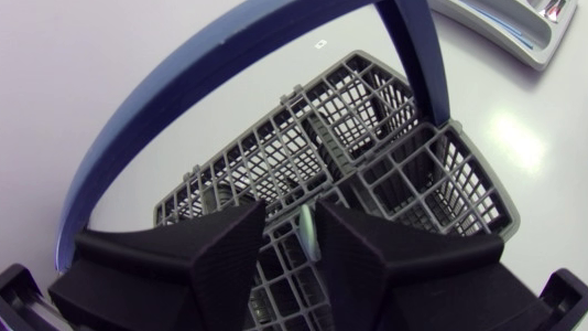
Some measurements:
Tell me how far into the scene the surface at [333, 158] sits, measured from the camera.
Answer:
137 mm
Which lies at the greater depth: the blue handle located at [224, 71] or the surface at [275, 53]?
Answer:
the surface at [275, 53]
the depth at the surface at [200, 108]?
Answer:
449 mm
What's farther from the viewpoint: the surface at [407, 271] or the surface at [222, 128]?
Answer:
the surface at [222, 128]
